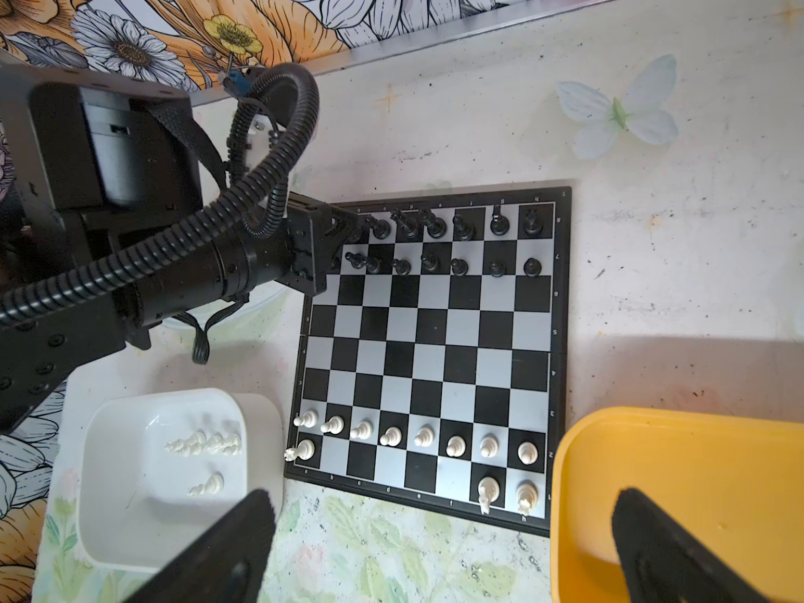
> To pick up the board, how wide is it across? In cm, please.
Looks like 27.7 cm.
